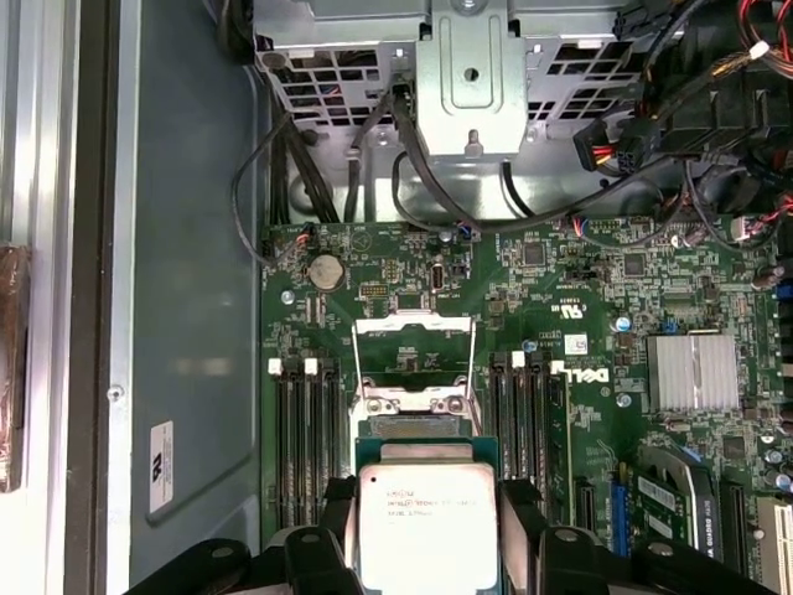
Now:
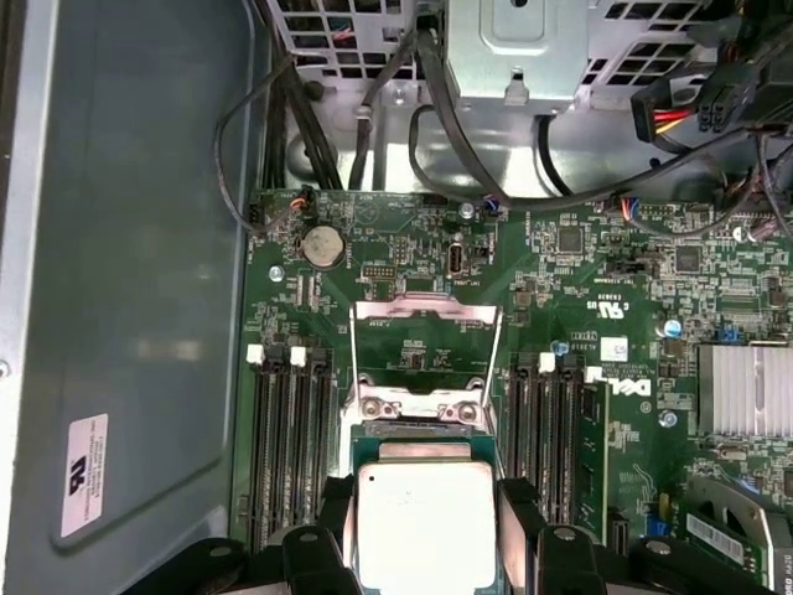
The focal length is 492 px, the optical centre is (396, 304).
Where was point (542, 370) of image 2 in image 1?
[514, 365]
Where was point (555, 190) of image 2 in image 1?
[520, 211]
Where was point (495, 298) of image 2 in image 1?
[473, 307]
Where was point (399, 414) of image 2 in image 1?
[398, 410]
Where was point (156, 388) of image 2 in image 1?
[202, 399]
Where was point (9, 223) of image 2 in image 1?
[115, 290]
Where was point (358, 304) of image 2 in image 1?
[358, 321]
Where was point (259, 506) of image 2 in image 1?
[285, 494]
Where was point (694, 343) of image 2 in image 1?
[643, 336]
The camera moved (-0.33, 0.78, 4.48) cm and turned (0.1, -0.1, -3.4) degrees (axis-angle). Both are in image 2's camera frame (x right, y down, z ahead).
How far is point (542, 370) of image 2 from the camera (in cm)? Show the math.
Match in image 1: (514, 365)
Lens distortion: small
Corrected for the turn = (514, 365) rotated by (-0.1, 0.1, 3.4) degrees = (511, 373)
Disparity in x = 511 - 542 = -31 px
Pixels from centre = 511 - 396 = 115 px
Depth = (focal length * move right - pixels from centre * move ahead) / disparity = (492 * (-0.33) - 115 * 4.48) / (-31) = (-162.36 - 515.2) / (-31) = -677.56 / (-31) = 21.9 cm
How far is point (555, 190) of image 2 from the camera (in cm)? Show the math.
Match in image 1: (520, 211)
Lens distortion: small
Corrected for the turn = (520, 211) rotated by (-0.1, 0.1, 3.4) degrees = (526, 219)
Disparity in x = 526 - 555 = -29 px
Pixels from centre = 526 - 396 = 130 px
Depth = (focal length * move right - pixels from centre * move ahead) / disparity = (492 * (-0.33) - 130 * 4.48) / (-29) = (-162.36 - 582.4) / (-29) = -744.76 / (-29) = 25.7 cm
